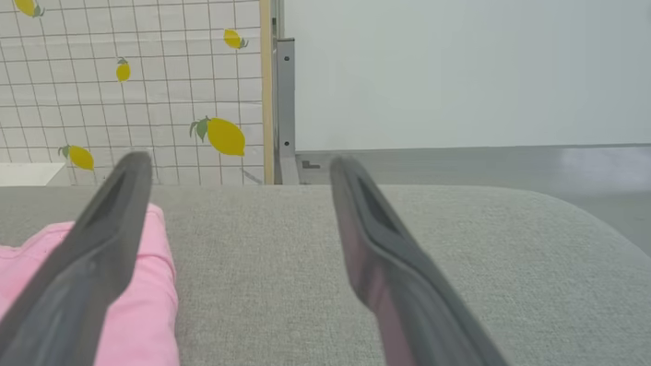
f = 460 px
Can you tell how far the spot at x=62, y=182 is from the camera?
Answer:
91.5 centimetres or so.
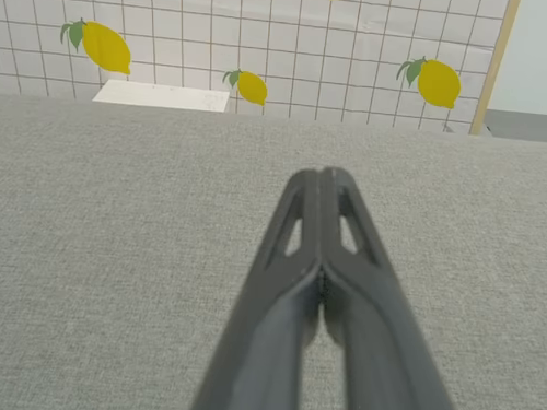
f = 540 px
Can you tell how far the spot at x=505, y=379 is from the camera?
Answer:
24.4 centimetres or so.
